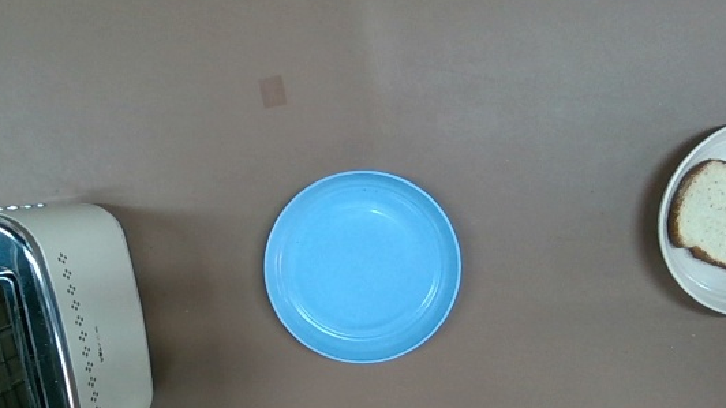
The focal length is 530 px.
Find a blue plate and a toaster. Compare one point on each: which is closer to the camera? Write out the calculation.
Blue plate: pixel (360, 250), depth ≈ 55.1 cm
Toaster: pixel (30, 281), depth ≈ 39.5 cm
Compare the depths: 39.5 < 55.1
Answer: toaster
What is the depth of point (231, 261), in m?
0.569
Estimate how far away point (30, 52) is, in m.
0.552
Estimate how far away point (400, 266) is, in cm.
55.0
